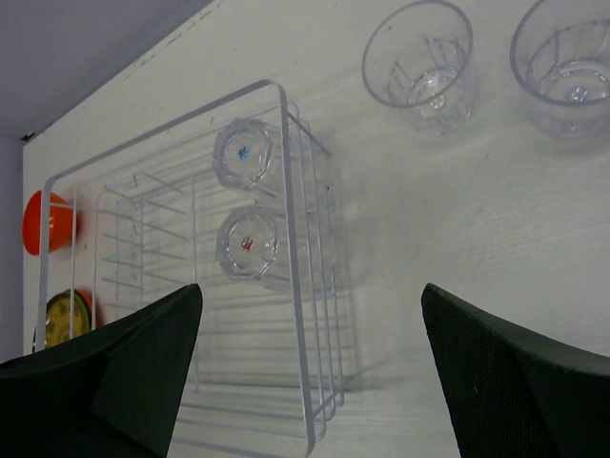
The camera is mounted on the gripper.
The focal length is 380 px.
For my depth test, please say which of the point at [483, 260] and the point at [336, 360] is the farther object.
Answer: point at [336, 360]
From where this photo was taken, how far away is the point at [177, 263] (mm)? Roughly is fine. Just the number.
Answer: 517
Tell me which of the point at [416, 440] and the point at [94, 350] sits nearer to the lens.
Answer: point at [94, 350]
